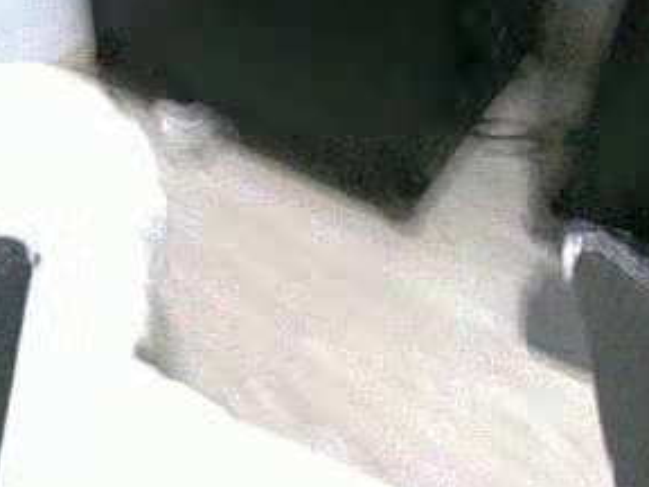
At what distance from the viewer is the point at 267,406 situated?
0.879 metres

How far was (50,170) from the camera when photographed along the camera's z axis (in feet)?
1.406

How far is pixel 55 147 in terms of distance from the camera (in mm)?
445

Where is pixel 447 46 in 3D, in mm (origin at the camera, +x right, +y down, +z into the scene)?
(118, -190, 885)

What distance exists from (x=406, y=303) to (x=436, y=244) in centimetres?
9.0

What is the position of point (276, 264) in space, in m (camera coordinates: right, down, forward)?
(-0.053, 0.023, 0.997)

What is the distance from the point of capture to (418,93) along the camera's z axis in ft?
2.967

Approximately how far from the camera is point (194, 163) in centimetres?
110.7

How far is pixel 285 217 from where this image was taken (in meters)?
1.045

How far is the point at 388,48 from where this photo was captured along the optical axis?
2.920 ft

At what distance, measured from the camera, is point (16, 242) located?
0.106m

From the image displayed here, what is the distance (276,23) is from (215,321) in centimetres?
31.4

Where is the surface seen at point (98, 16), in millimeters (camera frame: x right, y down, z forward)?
(-276, -276, 1089)

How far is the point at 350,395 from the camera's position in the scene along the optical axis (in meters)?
0.888

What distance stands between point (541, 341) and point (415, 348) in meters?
0.123

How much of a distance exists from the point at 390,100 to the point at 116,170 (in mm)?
518

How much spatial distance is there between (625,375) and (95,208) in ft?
1.126

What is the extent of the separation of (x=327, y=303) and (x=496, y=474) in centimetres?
23.7
